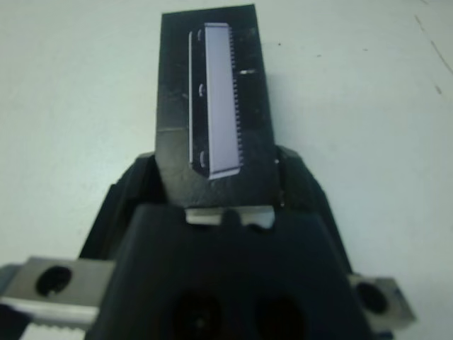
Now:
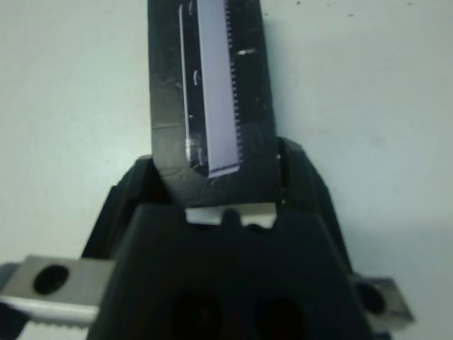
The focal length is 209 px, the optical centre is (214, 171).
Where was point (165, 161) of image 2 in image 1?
moved
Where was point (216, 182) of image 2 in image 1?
moved
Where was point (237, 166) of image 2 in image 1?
moved
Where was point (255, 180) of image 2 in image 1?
moved
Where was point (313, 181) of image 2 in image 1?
on the gripper
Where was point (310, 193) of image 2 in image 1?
on the gripper
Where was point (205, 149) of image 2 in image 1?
moved
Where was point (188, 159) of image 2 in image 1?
moved
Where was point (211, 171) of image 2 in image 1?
moved
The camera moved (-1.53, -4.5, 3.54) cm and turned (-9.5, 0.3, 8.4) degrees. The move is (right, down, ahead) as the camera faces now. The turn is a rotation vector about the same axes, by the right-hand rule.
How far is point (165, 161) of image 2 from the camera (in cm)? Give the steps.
Match in image 1: it moved, so can't triangulate
Estimated depth ≈ 9.7 cm
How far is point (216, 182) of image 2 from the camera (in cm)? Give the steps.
Match in image 1: it moved, so can't triangulate
Estimated depth ≈ 9.2 cm
